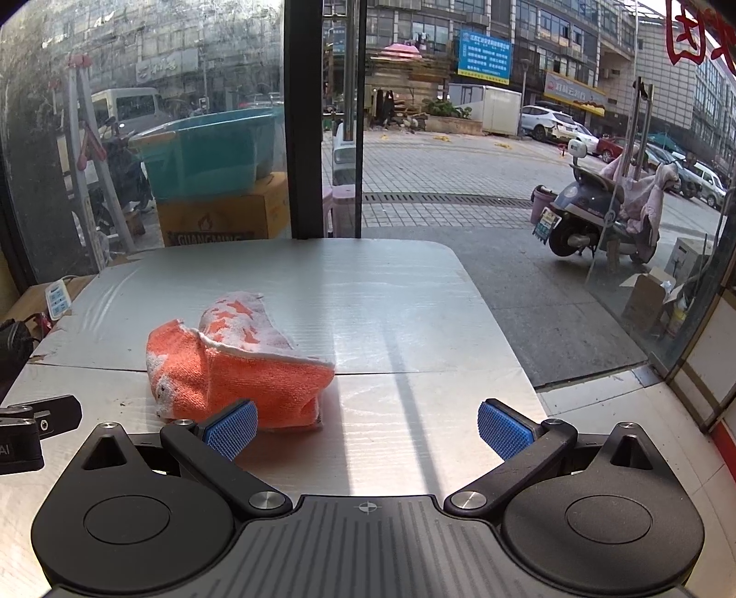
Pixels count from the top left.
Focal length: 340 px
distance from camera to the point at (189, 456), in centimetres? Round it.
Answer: Roughly 7 centimetres.
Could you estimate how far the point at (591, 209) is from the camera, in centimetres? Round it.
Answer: It's about 197 centimetres away.
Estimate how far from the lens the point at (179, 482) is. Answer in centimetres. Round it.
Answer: I'd say 6 centimetres.
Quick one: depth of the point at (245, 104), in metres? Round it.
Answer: About 0.49 metres from the camera.
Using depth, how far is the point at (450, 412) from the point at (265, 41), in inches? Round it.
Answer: Just about 24 inches.
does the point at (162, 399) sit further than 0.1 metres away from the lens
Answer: yes
